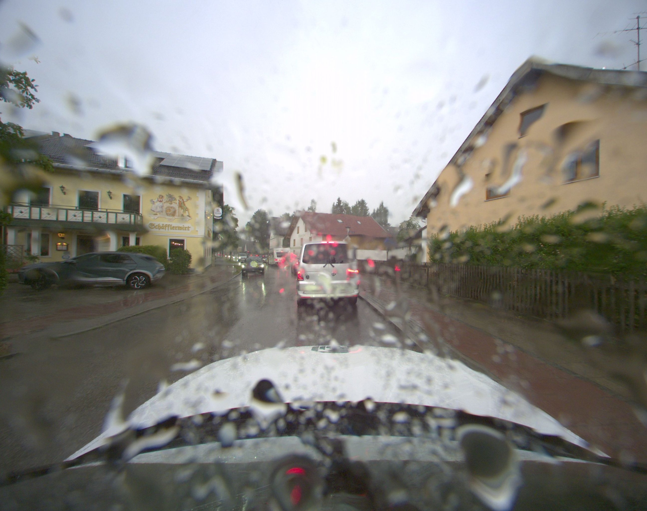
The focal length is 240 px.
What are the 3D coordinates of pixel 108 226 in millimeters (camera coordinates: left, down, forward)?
(13879, -1748, 15310)

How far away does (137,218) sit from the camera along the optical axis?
1621 cm

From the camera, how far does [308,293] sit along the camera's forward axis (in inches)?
264

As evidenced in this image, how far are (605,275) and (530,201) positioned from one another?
6.67m

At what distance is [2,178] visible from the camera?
7.47 meters

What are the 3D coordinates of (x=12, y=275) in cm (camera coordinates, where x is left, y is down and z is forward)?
(968, 66, 743)

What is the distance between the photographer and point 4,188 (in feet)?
20.5

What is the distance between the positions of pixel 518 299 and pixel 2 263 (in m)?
14.1

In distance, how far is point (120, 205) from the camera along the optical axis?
1662 centimetres

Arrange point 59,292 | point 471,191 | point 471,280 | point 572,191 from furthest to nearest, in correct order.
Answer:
point 471,191, point 59,292, point 572,191, point 471,280

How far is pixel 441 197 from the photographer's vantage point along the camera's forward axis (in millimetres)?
13409

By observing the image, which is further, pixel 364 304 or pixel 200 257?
pixel 200 257

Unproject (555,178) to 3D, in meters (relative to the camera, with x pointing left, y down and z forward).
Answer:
(-8.24, -2.71, 8.76)

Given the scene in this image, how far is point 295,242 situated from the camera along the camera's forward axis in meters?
46.4

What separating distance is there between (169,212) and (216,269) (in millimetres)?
8333

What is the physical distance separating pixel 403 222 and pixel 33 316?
33773mm

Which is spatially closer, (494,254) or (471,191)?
(494,254)

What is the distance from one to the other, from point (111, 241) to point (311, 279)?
16.0 meters

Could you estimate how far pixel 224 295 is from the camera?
32.0ft

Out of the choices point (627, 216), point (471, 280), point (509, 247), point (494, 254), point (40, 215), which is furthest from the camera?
point (40, 215)

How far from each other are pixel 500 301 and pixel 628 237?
2806 mm

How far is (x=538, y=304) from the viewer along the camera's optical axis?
5.40 m

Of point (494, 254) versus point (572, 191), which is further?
point (572, 191)
